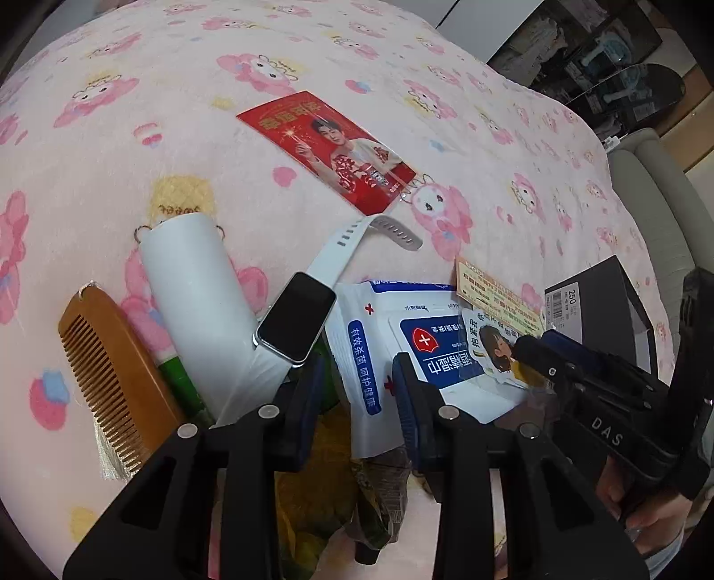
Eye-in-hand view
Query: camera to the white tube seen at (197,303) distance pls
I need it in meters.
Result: That's 0.09 m.
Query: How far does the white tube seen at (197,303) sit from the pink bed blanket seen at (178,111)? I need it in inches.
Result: roughly 6 in
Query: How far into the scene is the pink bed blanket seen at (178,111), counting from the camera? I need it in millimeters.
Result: Roughly 138 mm from the viewpoint.
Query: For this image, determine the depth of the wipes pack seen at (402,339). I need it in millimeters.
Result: About 136 mm.
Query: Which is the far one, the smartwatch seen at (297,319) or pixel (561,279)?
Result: It's pixel (561,279).
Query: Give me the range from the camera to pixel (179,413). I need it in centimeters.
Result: I'd estimate 9 cm.
